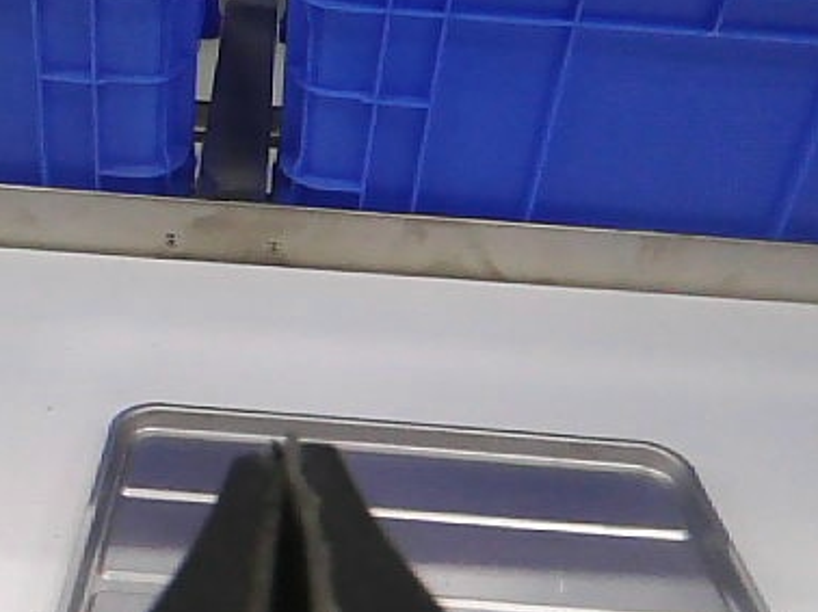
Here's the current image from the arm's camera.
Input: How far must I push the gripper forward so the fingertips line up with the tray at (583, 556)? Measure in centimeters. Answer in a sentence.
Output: The remaining forward travel before the fingers are even with the tray at (583, 556) is 23.0 centimeters.
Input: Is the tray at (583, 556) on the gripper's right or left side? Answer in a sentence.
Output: Relative to the end effector, the tray at (583, 556) falls on the right.
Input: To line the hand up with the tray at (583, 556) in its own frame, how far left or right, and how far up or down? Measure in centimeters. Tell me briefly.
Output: Move 11.1 centimeters to the right and 17.6 centimeters down.
